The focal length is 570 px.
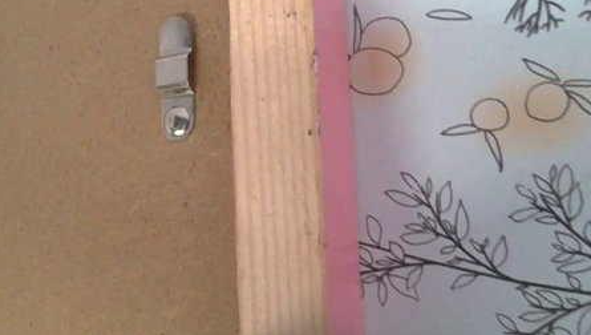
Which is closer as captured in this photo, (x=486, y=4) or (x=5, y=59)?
(x=486, y=4)

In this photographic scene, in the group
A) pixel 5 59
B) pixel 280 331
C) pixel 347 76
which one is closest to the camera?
pixel 280 331

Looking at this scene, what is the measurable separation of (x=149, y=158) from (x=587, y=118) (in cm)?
7.8

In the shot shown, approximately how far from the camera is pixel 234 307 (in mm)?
103

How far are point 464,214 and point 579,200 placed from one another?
0.018m

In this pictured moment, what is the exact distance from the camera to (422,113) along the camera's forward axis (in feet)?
0.340

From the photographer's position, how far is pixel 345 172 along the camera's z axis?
0.331 ft

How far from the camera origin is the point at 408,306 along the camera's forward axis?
0.100 meters

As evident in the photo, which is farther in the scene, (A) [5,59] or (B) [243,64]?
(A) [5,59]

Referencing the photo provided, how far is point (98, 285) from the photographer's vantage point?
114 mm

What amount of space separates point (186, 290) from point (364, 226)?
3.6 centimetres

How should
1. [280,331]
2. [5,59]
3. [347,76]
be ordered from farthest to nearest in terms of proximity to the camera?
1. [5,59]
2. [347,76]
3. [280,331]

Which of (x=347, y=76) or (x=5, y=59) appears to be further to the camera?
(x=5, y=59)

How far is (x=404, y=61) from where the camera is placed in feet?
0.349

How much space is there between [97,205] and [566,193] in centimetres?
8.8

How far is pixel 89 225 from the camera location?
11.7 cm

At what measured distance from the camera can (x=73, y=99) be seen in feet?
0.399

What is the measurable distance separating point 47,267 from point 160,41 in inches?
2.13

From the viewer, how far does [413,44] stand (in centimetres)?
10.6

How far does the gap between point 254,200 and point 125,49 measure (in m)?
0.050

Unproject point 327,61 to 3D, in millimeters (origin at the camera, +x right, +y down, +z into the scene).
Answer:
(5, -18, 98)

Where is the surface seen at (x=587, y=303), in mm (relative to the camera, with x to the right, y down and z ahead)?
(45, 21, 90)

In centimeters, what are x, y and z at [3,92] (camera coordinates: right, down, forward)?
(-6.8, -1.7, 13.0)
